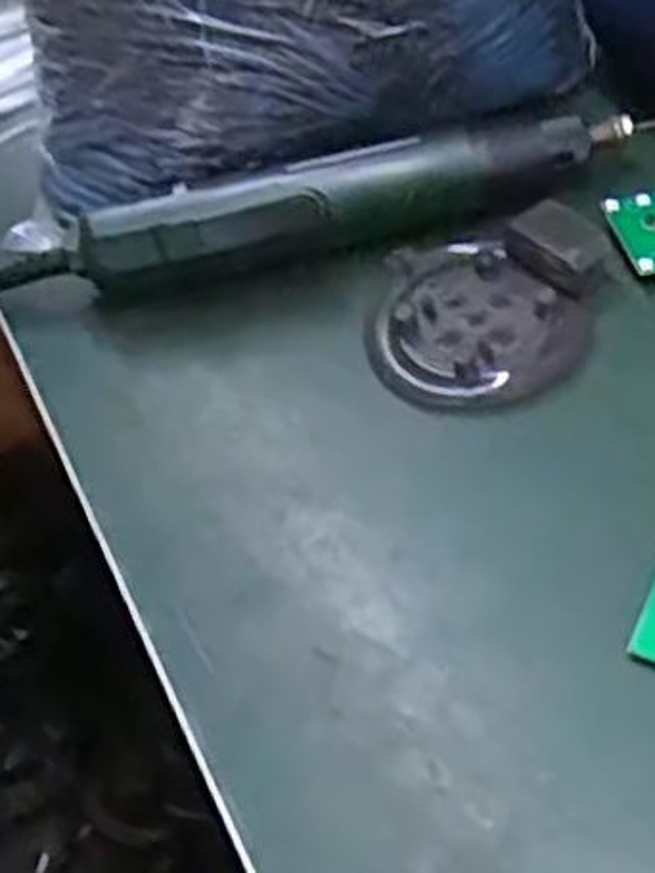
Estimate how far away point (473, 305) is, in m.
0.485
